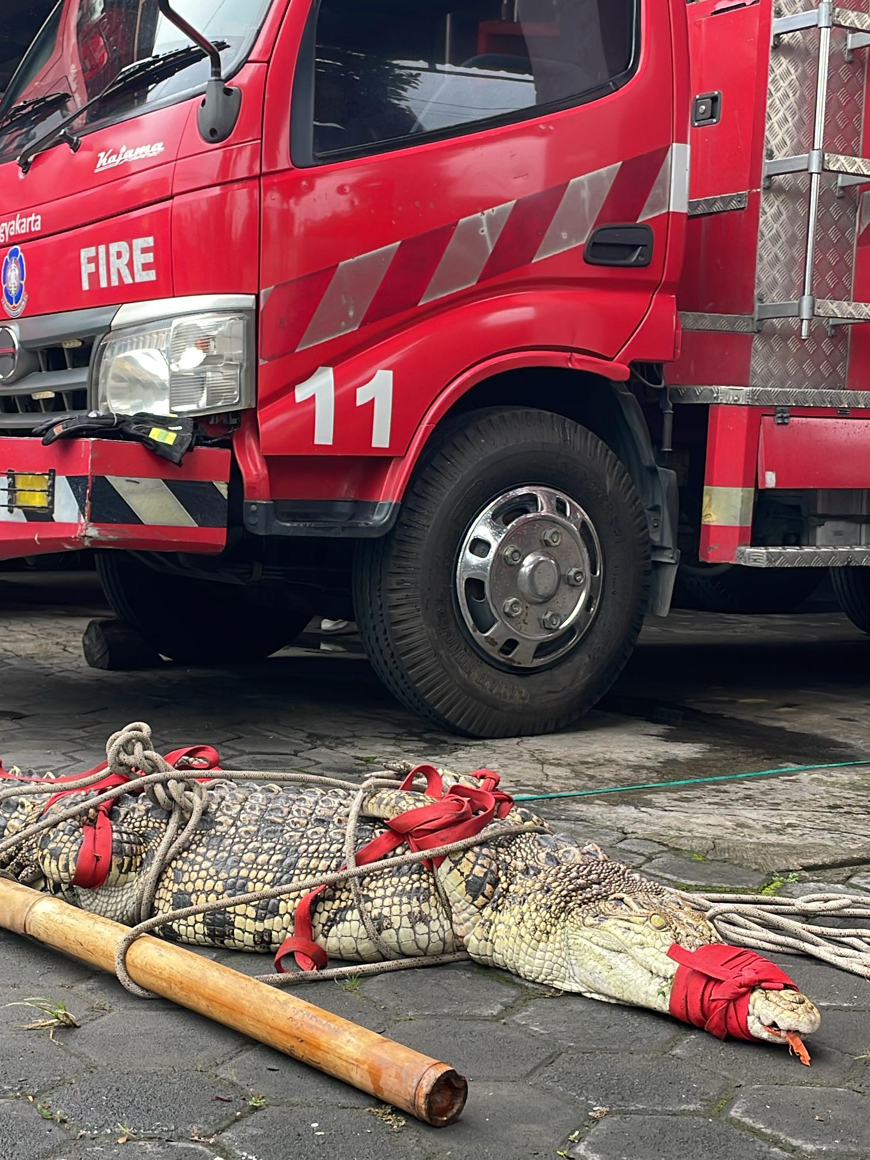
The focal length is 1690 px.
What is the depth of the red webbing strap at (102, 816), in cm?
320.3
